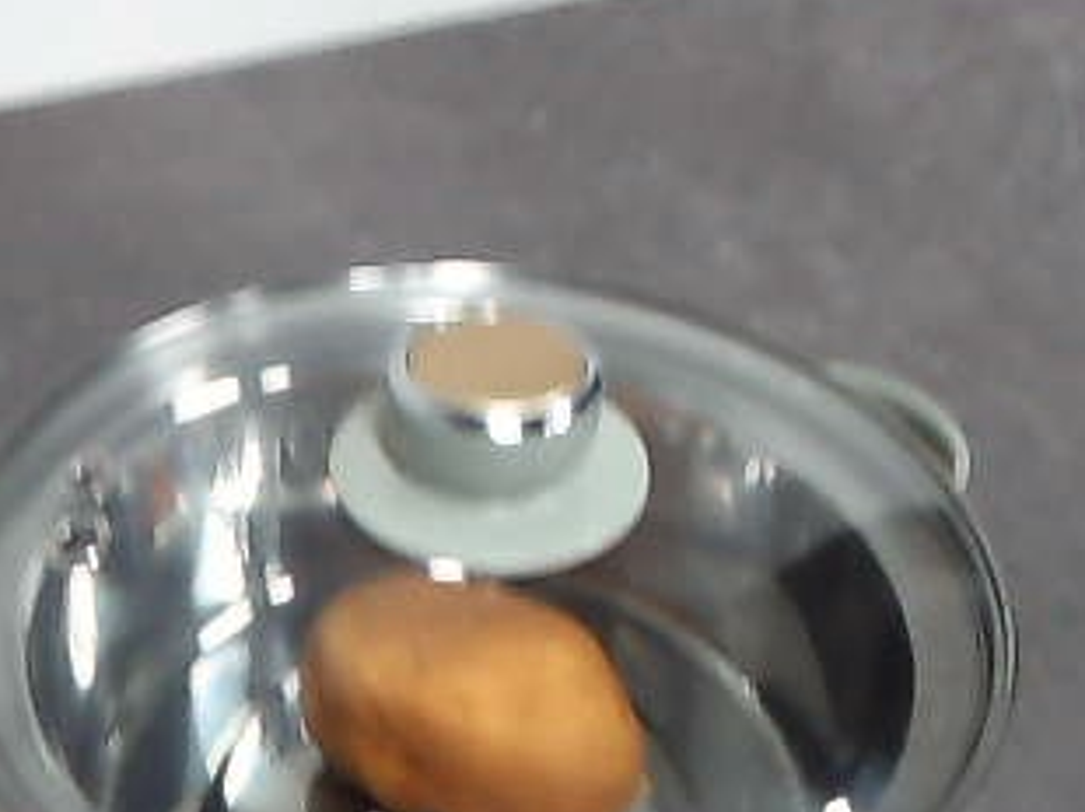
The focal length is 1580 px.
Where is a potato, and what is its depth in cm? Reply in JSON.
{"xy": [467, 705], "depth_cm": 40.0}
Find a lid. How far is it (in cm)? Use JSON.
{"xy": [771, 558], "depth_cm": 41.5}
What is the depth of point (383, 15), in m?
0.864
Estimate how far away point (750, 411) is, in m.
0.418
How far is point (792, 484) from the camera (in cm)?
41.1
